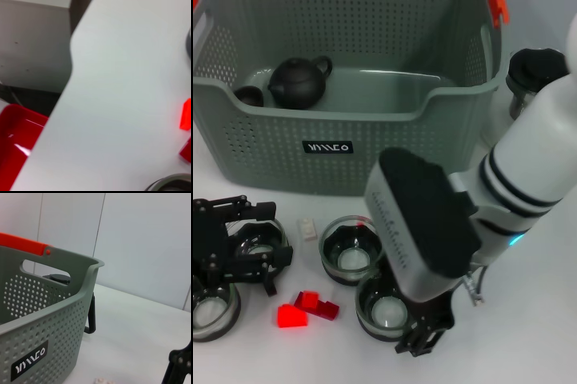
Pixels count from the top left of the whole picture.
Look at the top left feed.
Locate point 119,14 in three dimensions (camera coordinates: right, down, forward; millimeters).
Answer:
(33, -111, 334)

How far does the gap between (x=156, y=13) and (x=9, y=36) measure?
1.734ft

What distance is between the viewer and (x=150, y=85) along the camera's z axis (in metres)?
0.289

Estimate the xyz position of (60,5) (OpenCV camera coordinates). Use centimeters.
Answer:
(-9.1, -23.5, 63.9)

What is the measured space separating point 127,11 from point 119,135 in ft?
0.578

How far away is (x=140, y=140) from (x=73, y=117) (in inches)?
3.00

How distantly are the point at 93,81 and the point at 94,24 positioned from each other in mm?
87

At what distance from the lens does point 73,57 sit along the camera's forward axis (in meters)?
0.302

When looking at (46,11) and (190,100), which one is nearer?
(190,100)

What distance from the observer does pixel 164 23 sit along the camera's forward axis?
330mm

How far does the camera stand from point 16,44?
76.5 cm

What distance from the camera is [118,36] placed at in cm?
31.8

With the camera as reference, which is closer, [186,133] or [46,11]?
[186,133]

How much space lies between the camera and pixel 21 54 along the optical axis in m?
0.801

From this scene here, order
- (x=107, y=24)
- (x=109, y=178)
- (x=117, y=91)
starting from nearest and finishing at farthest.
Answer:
(x=109, y=178), (x=117, y=91), (x=107, y=24)

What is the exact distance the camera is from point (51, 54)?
0.770m

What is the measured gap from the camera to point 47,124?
0.863 ft
